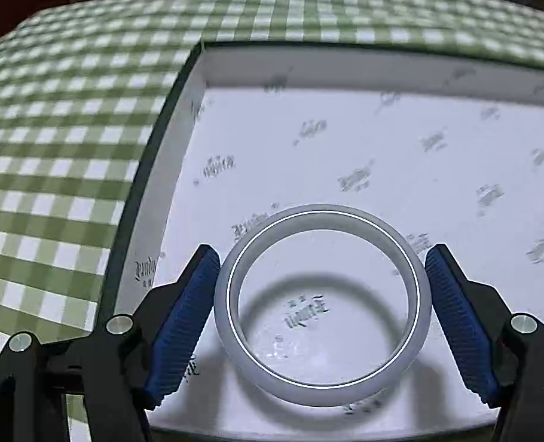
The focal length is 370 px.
**quick check: the point at 85,303 or the point at 433,403 closer to cam?**
The point at 433,403.

**Is distance camera to the tray at pixel 443,156 smaller than 310 mm?**
Yes.

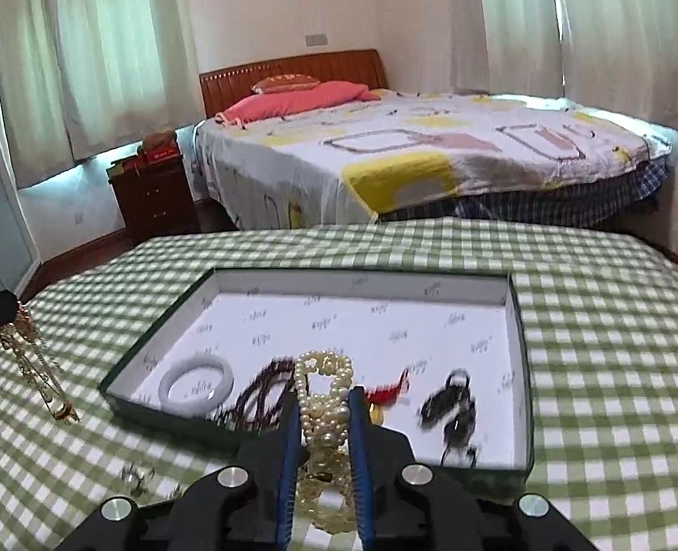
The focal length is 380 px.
**quick check: the point at 440,33 or the point at 114,358 closer to cam?**
The point at 114,358.

**Is distance camera to the point at 373,352 smaller than 730 mm?**
Yes.

